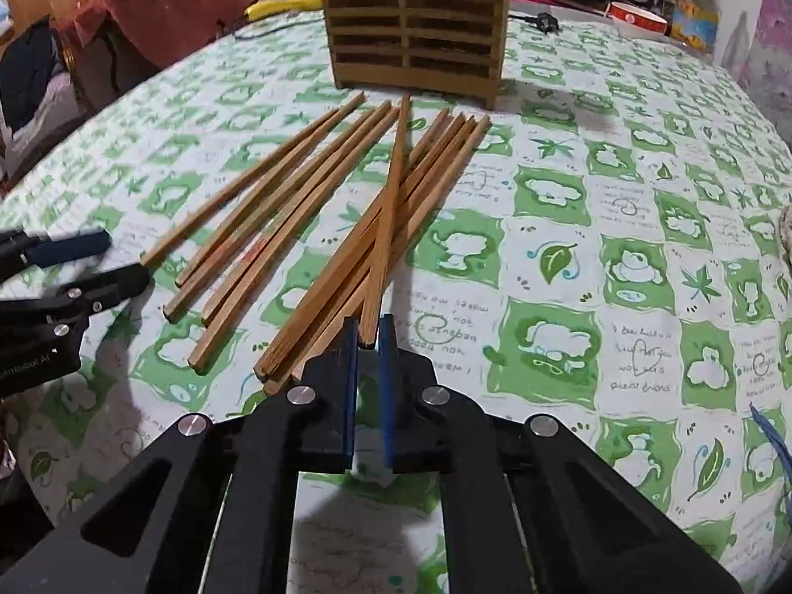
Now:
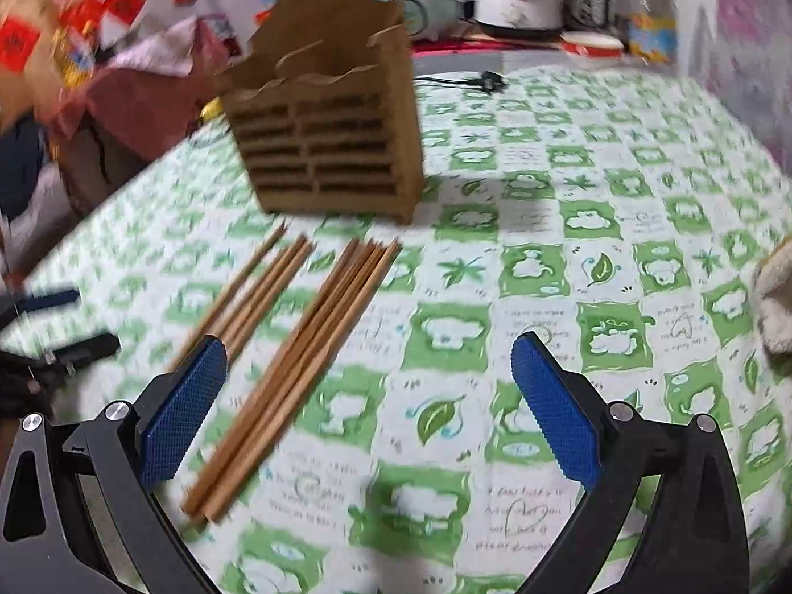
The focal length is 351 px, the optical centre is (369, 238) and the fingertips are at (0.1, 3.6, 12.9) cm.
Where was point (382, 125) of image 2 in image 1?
[492, 9]
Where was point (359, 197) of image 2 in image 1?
[450, 75]
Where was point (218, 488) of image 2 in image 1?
[314, 337]
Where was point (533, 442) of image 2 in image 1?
[639, 291]
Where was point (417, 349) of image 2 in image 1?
[526, 201]
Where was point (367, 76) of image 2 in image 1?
out of view
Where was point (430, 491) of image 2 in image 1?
[563, 329]
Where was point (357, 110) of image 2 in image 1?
out of view
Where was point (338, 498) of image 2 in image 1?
[469, 339]
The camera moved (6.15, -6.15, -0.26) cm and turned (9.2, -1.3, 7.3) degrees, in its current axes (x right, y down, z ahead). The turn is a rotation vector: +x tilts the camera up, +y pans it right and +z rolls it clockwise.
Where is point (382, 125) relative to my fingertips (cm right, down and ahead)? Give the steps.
Match in image 1: (492, 9)
Lens distortion: too large to triangulate
Depth ≈ 22.5 cm
Right of the camera ≈ 0.9 cm
Down from the camera ≈ -7.5 cm
Offset = (right, down, depth) − fingertips = (0.9, -7.5, 22.5) − (0.1, 3.6, 12.9) = (0.8, -11.1, 9.6) cm
Would closing now pinch that exact spot? no
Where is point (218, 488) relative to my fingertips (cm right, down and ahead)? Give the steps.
Match in image 1: (314, 337)
Lens distortion: too large to triangulate
Depth ≈ 12.9 cm
Right of the camera ≈ -7.5 cm
Down from the camera ≈ 12.4 cm
Offset = (right, down, depth) − fingertips = (-7.5, 12.4, 12.9) − (0.1, 3.6, 12.9) = (-7.6, 8.8, 0.0) cm
Would closing now pinch that exact spot? no
